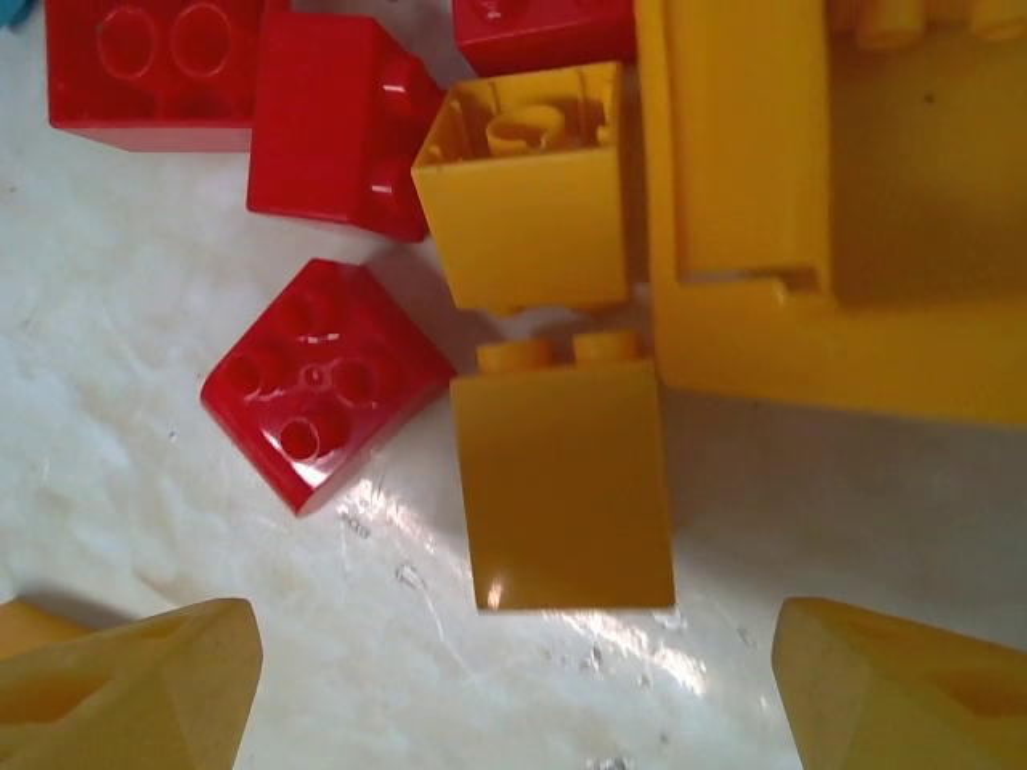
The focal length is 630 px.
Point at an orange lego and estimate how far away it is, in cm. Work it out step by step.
Position in the image: (562, 483)
Endpoints: (551, 349), (575, 609)
Apparent size = sqrt((575 - 551)**2 + (609 - 349)**2) = 261 px
Actual size ~ 4.2 cm
Distance from the camera = focal length * actual size / apparent size = 630 * 4.2 / 261 = 10.1 cm
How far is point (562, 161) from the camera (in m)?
0.09
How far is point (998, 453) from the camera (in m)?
0.11
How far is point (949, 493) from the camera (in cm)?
11.4
